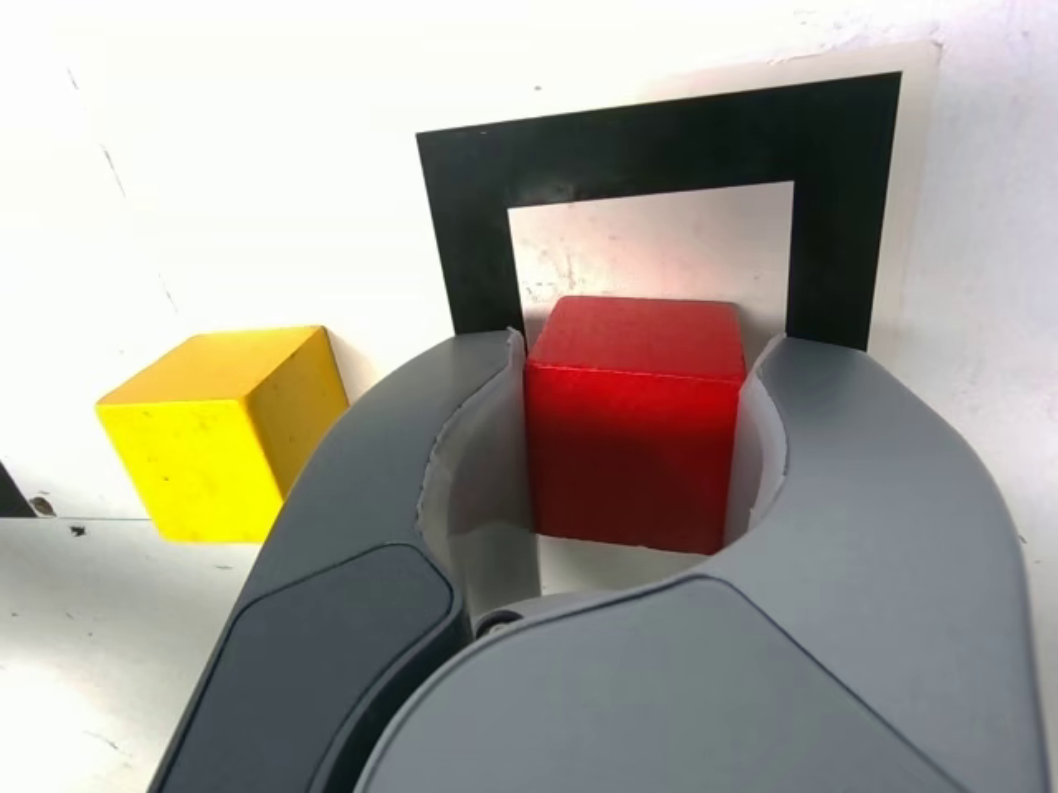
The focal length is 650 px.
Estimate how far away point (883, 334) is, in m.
0.146
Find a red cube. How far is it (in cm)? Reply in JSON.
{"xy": [633, 380], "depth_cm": 11.3}
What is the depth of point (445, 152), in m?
0.143
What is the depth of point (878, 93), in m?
0.123
